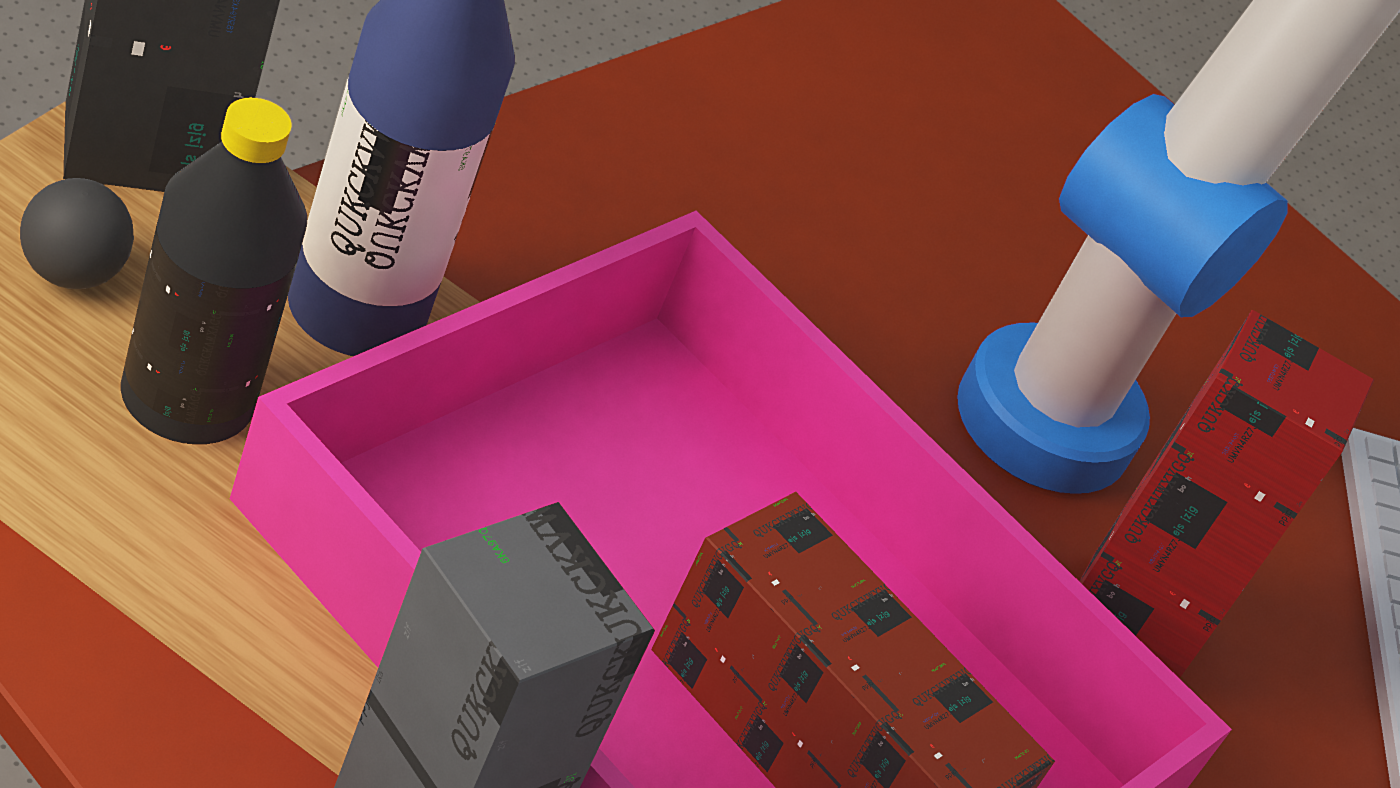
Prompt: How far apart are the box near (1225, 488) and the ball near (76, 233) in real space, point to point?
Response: 1.9 ft

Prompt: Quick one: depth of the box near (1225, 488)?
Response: 4.3 ft

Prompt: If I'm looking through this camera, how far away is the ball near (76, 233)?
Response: 4.3 ft

